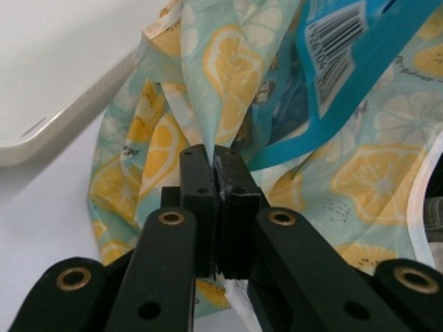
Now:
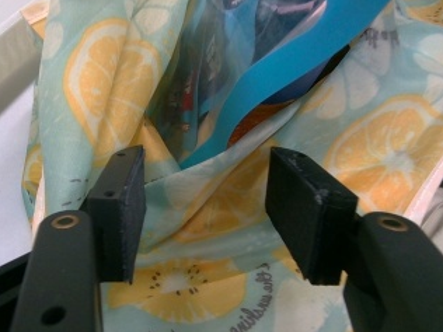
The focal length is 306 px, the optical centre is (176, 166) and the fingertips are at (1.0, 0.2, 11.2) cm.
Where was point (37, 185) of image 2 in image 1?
[100, 197]
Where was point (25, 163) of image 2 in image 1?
[92, 179]
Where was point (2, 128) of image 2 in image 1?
[74, 151]
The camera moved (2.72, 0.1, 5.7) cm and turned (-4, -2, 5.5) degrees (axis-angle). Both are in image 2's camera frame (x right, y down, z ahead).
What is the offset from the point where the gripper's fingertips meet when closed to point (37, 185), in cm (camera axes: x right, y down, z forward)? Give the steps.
Same point in image 1: (100, 197)
Lens distortion: small
With the camera's turn undone = (100, 197) rotated by (4, 2, -5.5) degrees = (114, 182)
Parallax in x = 114 - 37 = 77 px
Pixels from centre = 114 - 176 = -62 px
Depth = (focal length · move right - pixels from centre · move ahead) / parallax = (306 · 2.72 - (-62) · 5.7) / 77 = (832.32 - (-353.4)) / 77 = 1185.72 / 77 = 15.4 cm
Right of the camera = (x - centre x) · depth / focal length = (37 - 176) · 15.4 / 306 = -7.0 cm
Down from the camera = (y - centre y) · depth / focal length = (185 - 166) · 15.4 / 306 = 1.0 cm
From the fingertips = (right, down, depth) - fingertips = (-7.0, 1.0, 15.4) - (1.0, 0.2, 11.2) = (-8.0, 0.8, 4.2) cm
Between the fingers? no
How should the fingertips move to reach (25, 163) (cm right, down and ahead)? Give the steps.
Same point in image 1: (92, 179)
Lens distortion: small
With the camera's turn undone = (92, 179) rotated by (4, 2, -5.5) degrees = (104, 165)
Parallax in x = 104 - 25 = 79 px
Pixels from centre = 104 - 176 = -72 px
Depth = (focal length · move right - pixels from centre · move ahead) / parallax = (306 · 2.72 - (-72) · 5.7) / 79 = (832.32 - (-410.4)) / 79 = 1242.72 / 79 = 15.7 cm
Right of the camera = (x - centre x) · depth / focal length = (25 - 176) · 15.7 / 306 = -7.7 cm
Down from the camera = (y - centre y) · depth / focal length = (163 - 166) · 15.7 / 306 = -0.2 cm
From the fingertips = (right, down, depth) - fingertips = (-7.7, -0.2, 15.7) - (1.0, 0.2, 11.2) = (-8.7, -0.4, 4.5) cm
Between the fingers? no
